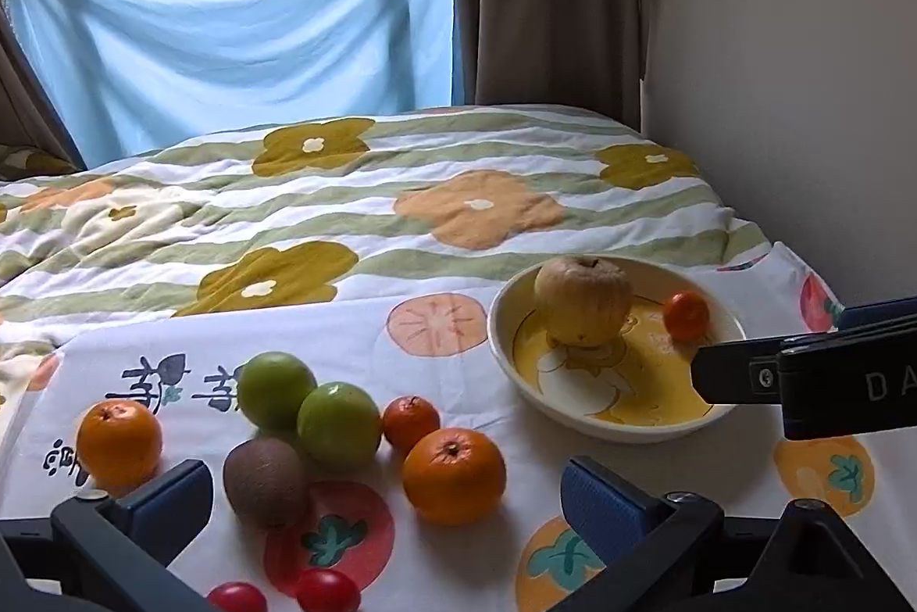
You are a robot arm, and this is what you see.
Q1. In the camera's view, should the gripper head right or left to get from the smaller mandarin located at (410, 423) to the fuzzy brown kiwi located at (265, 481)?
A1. left

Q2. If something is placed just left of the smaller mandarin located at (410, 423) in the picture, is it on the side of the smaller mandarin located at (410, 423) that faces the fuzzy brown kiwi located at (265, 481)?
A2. yes

